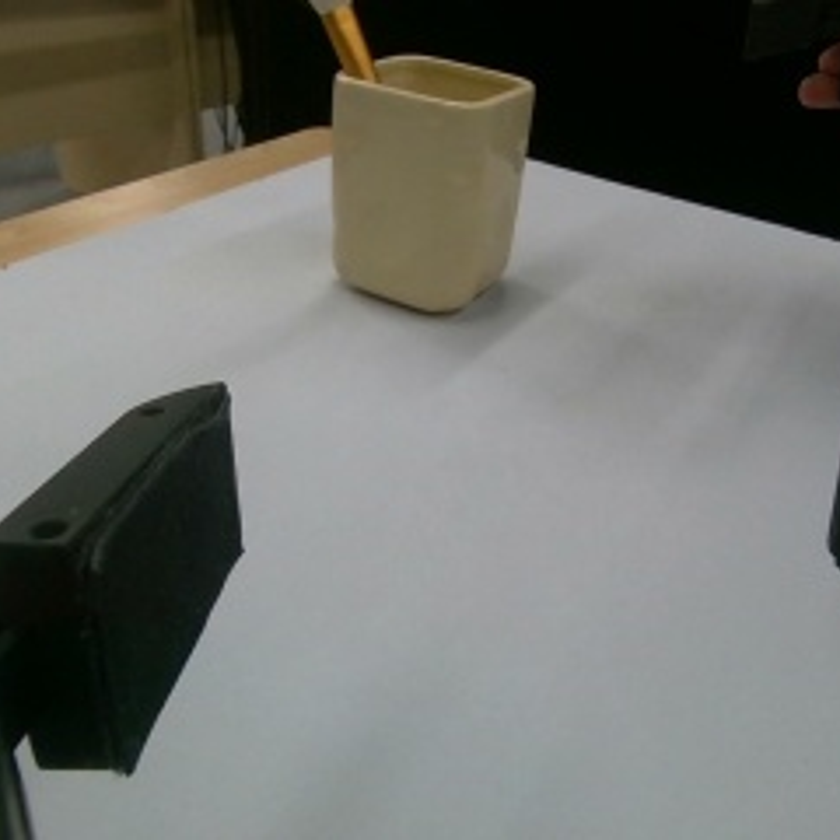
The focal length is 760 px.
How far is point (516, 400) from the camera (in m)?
0.352
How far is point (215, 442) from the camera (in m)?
0.088
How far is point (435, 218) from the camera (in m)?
0.369
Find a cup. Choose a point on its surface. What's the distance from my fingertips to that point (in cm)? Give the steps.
Where the fingertips would meet: at (526, 433), depth ≈ 11.2 cm
Cup: at (428, 131), depth ≈ 34.8 cm
Ahead = object depth - fingertip depth = 34.8 - 11.2 = 23.6 cm
Right of the fingertips ≈ -2.3 cm
Down from the fingertips ≈ -13.5 cm
Straight-line distance = √(ahead² + right² + down²) = √(23.6² + (-2.3)² + (-13.5)²) = 27.3 cm
